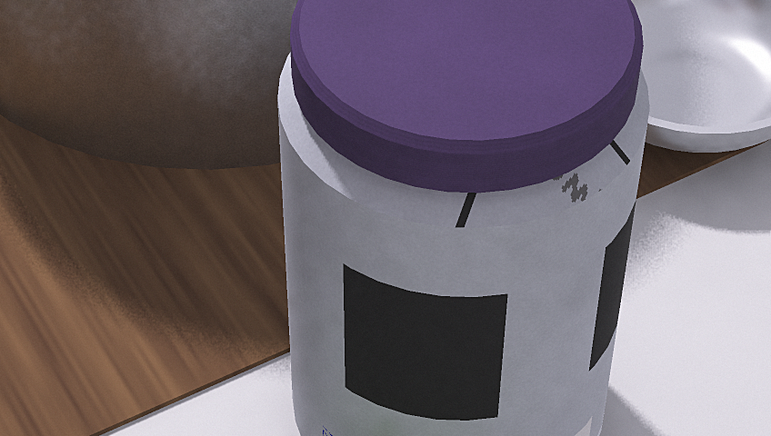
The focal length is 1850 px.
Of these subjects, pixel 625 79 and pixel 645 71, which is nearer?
pixel 625 79

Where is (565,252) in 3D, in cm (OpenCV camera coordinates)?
(3.9, 0.7, 39.4)

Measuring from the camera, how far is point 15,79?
547 mm

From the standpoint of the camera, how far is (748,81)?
0.574 metres

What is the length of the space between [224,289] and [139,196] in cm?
4.5

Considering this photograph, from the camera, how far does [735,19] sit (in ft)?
1.922

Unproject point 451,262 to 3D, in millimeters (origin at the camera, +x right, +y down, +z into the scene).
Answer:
(14, 9, 388)

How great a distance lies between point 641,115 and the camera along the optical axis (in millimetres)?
401

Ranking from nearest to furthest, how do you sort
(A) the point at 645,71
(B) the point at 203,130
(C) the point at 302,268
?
(C) the point at 302,268
(B) the point at 203,130
(A) the point at 645,71

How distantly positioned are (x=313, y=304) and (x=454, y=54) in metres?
0.073

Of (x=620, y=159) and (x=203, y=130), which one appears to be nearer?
(x=620, y=159)

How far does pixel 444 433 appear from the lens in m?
0.431

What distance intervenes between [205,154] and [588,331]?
165 millimetres

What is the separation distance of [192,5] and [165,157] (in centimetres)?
6.2

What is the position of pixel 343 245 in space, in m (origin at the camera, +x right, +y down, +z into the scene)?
(-0.009, 0.006, 0.398)

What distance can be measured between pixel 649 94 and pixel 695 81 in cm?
1.6

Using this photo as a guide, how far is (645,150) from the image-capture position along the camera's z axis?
1.831 ft

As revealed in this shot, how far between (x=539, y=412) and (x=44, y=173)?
0.190 metres

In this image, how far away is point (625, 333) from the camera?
1.675 ft

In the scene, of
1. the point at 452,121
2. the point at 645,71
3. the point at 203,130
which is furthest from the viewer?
the point at 645,71

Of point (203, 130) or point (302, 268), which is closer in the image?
point (302, 268)

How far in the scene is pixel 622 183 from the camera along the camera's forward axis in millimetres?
395

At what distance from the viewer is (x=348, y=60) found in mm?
385
